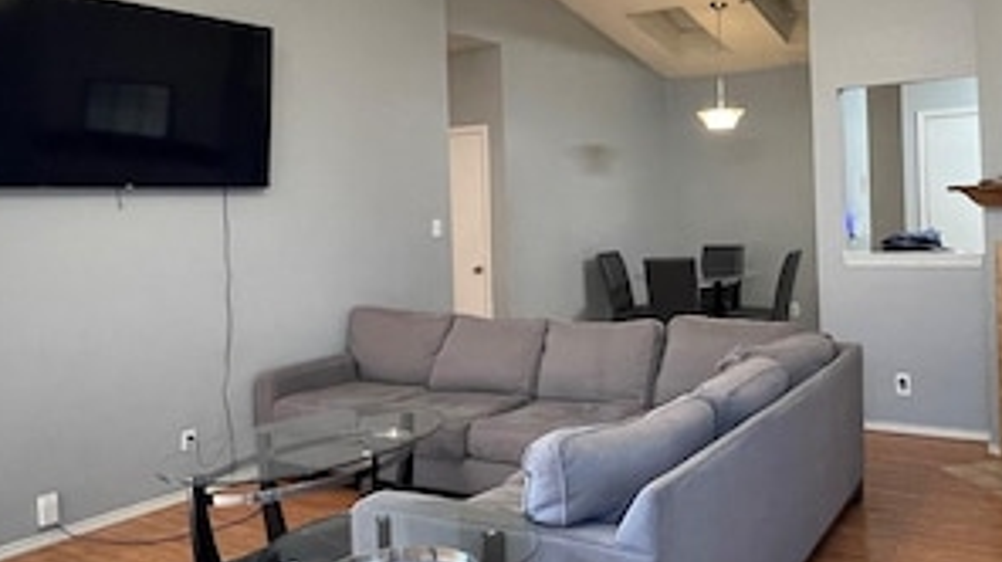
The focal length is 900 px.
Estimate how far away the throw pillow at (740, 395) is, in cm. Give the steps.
Opposite edges: (713, 421), (788, 372)
Real size: about 28.6 cm
Size in the image = sqrt((788 - 713)^2 + (421 - 372)^2) = 90 px
Depth = focal length * real size / size in the image = 900 * 28.6 / 90 = 286.0 cm
